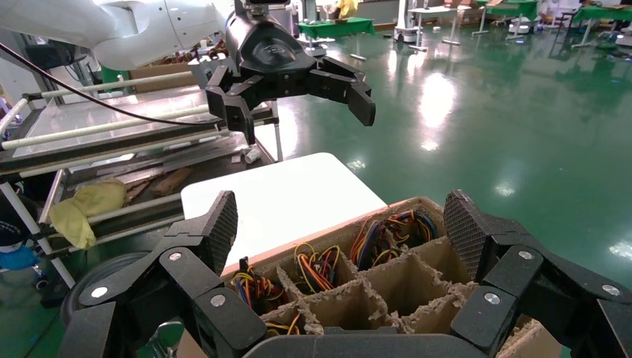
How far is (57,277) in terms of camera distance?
1759mm

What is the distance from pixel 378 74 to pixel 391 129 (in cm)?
177.4

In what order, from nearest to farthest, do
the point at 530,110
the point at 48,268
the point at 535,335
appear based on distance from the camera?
the point at 535,335 < the point at 48,268 < the point at 530,110

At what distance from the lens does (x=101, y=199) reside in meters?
1.48

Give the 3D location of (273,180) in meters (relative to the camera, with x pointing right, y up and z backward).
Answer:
(-0.167, 0.009, -1.203)

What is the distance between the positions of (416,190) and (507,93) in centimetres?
242.6

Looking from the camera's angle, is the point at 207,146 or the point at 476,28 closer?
the point at 207,146

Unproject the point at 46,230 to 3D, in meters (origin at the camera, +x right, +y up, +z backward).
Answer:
(-1.170, -0.205, -1.385)

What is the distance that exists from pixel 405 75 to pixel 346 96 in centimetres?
457.1

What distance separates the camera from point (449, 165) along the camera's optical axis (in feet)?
8.40

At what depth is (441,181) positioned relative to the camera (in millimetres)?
2390

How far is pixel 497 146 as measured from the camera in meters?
2.78

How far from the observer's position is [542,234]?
189.3cm

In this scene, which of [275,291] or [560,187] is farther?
[560,187]

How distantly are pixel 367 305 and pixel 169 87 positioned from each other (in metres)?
1.93

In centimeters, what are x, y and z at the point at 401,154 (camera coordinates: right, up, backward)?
(69.9, 23.4, -274.1)

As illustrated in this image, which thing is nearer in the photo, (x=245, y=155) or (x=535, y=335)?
(x=535, y=335)

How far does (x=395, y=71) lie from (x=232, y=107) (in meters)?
4.85

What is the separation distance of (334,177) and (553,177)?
2.03 m

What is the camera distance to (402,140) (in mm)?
2938

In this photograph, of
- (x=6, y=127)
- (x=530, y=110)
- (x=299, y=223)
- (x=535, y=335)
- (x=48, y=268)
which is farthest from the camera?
(x=530, y=110)

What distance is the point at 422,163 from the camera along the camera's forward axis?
260.6 cm

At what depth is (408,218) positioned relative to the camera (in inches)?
21.23
